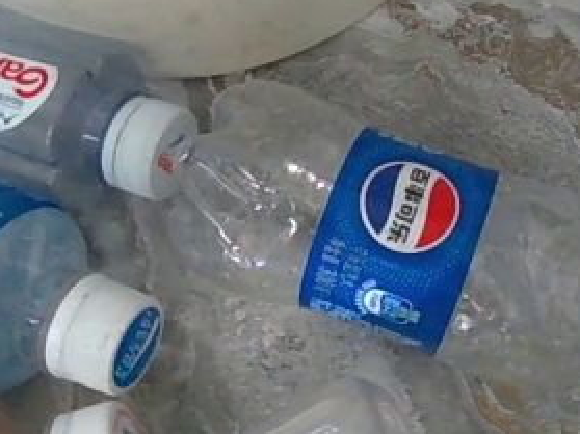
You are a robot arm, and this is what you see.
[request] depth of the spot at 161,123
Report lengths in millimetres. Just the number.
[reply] 258
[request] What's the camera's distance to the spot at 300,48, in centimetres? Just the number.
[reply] 30.0
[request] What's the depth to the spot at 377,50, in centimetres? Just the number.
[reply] 30.0
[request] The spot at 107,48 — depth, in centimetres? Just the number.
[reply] 27.1
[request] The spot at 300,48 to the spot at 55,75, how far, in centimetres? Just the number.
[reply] 9.1
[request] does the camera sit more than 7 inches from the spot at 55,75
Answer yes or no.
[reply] Yes
